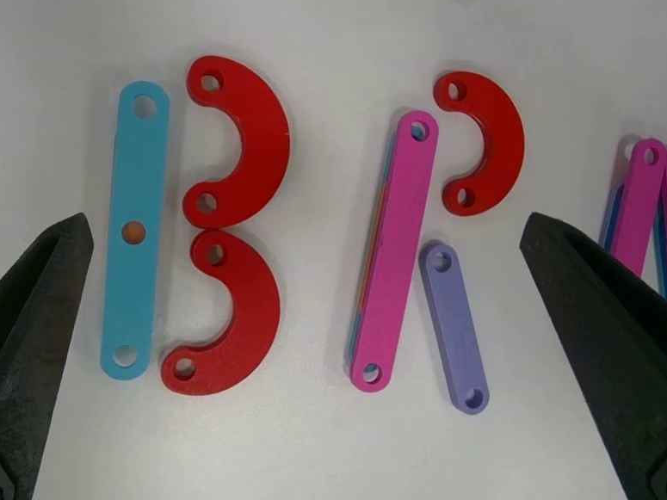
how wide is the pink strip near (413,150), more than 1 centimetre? Yes
